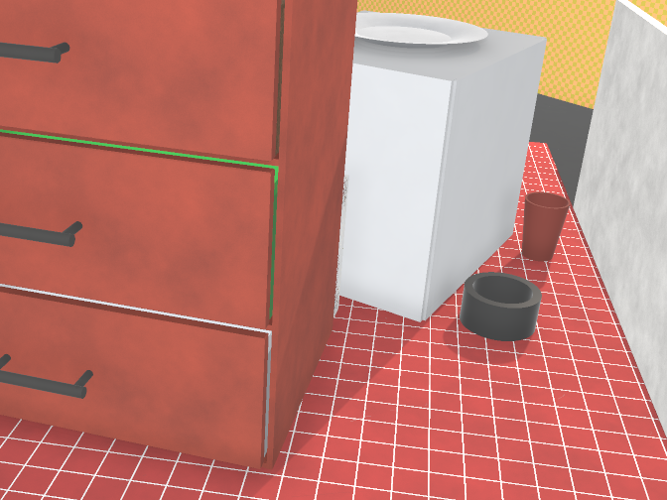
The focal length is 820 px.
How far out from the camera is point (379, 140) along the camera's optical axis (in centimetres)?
100.2

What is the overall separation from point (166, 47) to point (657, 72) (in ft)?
3.236

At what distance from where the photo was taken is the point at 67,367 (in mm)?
775

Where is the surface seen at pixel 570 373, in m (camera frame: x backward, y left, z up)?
(-0.979, -0.280, -0.146)

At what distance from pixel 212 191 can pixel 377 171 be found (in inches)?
15.30

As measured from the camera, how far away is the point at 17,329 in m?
0.769

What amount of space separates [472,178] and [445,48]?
18.1 cm

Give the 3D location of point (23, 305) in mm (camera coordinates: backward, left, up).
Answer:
(-756, 291, -52)

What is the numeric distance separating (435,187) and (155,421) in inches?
17.00

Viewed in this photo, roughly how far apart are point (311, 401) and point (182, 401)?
0.177 metres

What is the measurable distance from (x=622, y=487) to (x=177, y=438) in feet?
1.422

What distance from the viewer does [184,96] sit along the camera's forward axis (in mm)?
636

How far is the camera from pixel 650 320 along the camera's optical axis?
124.7 cm

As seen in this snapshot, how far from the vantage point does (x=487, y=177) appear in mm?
1139

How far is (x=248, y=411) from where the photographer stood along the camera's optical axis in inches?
29.52

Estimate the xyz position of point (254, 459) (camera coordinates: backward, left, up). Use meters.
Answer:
(-0.772, 0.075, -0.199)

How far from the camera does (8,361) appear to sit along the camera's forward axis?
2.569ft

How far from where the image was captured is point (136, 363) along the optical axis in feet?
2.477
